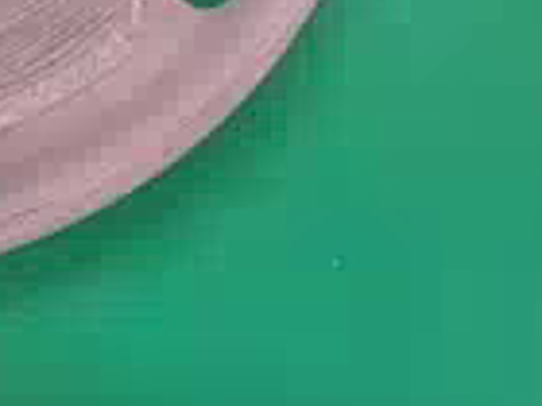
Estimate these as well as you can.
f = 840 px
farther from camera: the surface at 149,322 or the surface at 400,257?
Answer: The surface at 400,257.
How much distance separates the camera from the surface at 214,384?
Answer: 286 mm.
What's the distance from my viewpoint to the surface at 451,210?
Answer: 329 mm.
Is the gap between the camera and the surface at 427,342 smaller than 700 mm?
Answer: Yes.
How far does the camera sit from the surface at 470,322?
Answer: 333 mm.
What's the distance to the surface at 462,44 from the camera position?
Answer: 332 mm.
